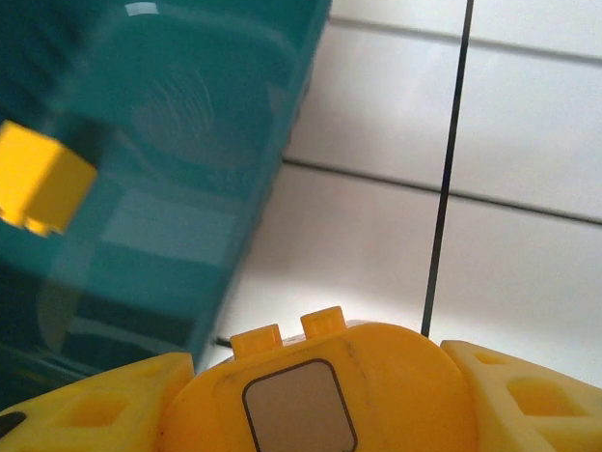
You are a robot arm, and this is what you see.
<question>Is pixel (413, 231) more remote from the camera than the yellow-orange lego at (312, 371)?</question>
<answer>yes</answer>
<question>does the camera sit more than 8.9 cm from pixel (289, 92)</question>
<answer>yes</answer>
